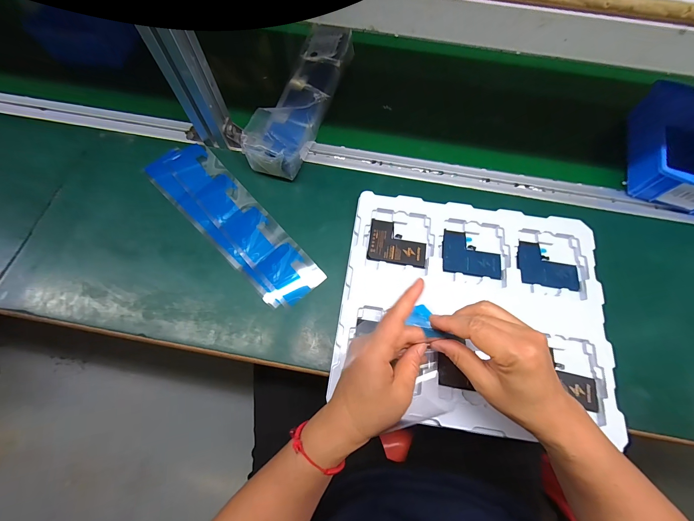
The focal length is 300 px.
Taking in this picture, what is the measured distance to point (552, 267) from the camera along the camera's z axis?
39.3 cm

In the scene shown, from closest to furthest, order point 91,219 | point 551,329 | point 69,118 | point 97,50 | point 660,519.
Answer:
point 660,519 → point 551,329 → point 91,219 → point 69,118 → point 97,50

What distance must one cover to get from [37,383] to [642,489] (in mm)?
1478

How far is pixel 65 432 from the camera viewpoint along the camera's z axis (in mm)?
933

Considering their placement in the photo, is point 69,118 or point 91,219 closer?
point 91,219

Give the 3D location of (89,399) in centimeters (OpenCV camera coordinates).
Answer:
(-84.6, 45.8, 97.6)

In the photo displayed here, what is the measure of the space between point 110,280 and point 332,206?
1.013ft

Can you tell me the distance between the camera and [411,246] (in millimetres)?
400

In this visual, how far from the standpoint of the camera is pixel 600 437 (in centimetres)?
25.7

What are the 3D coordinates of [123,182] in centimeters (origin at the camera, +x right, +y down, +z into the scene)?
(-32.8, -11.4, 43.5)

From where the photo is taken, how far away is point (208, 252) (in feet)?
1.319

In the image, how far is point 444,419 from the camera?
0.318 m

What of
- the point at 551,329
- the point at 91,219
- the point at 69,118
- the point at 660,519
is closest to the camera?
the point at 660,519

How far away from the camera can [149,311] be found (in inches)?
14.66

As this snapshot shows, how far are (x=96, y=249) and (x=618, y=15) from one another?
2.097 feet

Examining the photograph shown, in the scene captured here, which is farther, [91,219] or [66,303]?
[91,219]

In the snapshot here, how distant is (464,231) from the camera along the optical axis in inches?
16.16

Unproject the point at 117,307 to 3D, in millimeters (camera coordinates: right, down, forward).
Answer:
(-286, 59, 371)

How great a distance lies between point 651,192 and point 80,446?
5.108 feet

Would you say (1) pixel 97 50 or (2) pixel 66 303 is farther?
(1) pixel 97 50

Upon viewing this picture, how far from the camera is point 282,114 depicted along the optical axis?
45.6 centimetres

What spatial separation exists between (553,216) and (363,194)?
266 mm

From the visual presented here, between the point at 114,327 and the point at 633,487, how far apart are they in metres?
0.551
